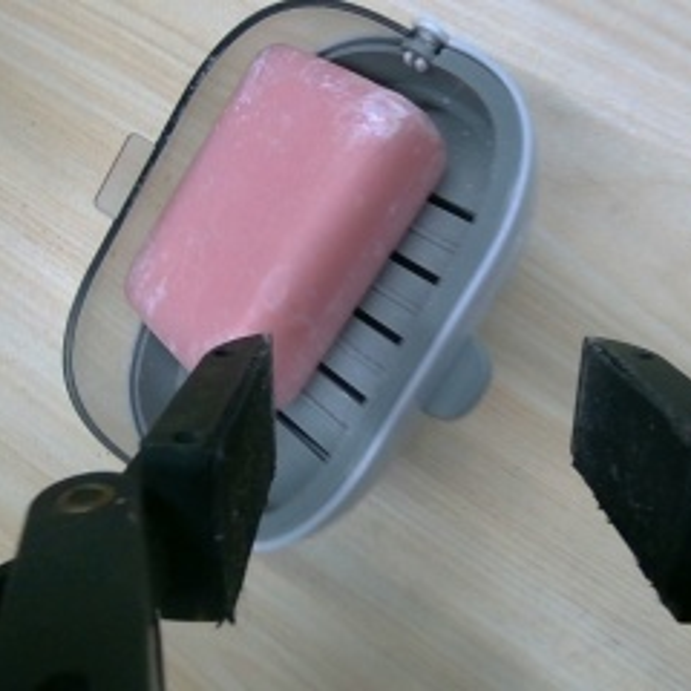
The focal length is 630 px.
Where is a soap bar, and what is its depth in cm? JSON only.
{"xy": [312, 174], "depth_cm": 14.7}
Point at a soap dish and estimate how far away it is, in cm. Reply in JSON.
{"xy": [407, 367], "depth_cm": 15.3}
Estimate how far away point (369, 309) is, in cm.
16.6
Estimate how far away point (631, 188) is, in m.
0.18
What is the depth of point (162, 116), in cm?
20.3
